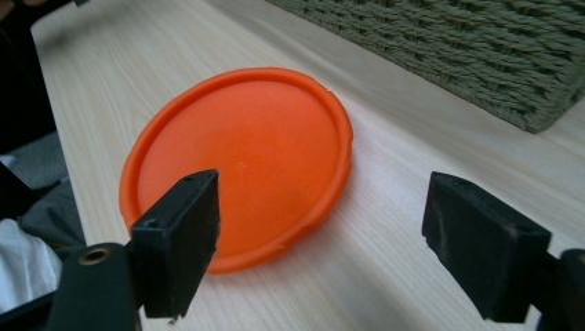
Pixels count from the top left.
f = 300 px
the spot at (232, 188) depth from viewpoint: 0.19 m
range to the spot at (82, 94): 0.32 m
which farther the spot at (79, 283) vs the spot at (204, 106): the spot at (204, 106)
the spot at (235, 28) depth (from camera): 0.31 m
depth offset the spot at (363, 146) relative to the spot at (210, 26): -0.14 m
